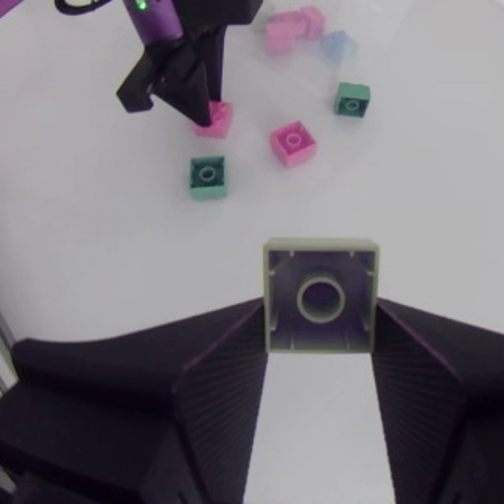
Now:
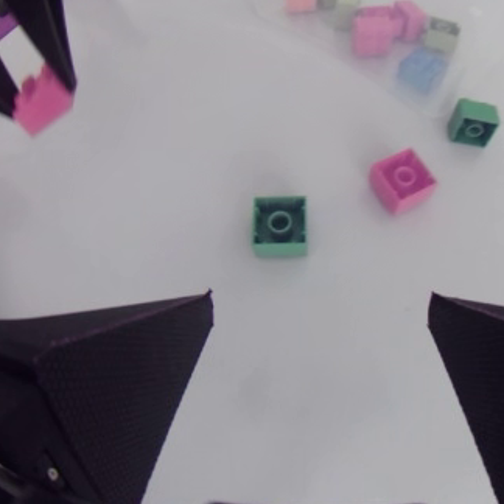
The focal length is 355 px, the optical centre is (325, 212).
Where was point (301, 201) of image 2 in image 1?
[221, 159]
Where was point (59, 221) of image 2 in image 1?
[46, 188]
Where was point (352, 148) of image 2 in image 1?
[259, 122]
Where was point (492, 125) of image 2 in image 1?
[365, 101]
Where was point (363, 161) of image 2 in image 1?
[265, 129]
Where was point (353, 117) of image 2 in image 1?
[262, 99]
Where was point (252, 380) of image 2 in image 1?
[190, 284]
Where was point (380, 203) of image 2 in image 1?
[277, 159]
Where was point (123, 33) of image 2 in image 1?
[85, 35]
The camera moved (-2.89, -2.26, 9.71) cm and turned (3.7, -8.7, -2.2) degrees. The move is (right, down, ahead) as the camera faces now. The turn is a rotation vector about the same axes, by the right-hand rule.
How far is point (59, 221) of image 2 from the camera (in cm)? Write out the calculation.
Same point in image 1: (46, 188)
Lens distortion: too large to triangulate
Depth ≈ 22.0 cm
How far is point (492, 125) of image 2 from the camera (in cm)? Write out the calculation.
Same point in image 1: (365, 101)
Lens distortion: too large to triangulate
Depth ≈ 24.1 cm
